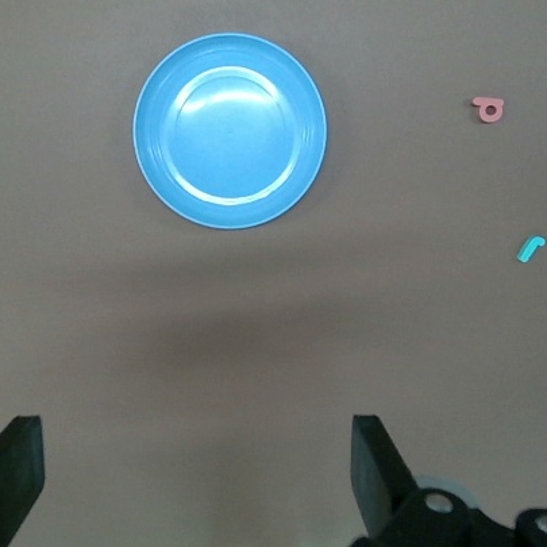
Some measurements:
Is the blue plate seen at (230,130) positioned less than 300 millimetres from the arm's fingertips?
no

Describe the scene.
A shiny blue plate sits on a plain grey-brown surface. To the right are a small pink letter-shaped piece and a small turquoise one shaped like an r. Two dark gripper jaws reach in from the bottom of the view.

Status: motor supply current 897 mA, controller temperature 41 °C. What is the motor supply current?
The motor supply current is 897 mA.

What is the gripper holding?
The gripper isn't holding anything; its jaws are open and empty.

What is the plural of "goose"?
The plural of "goose" is "geese".

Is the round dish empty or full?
It is empty.

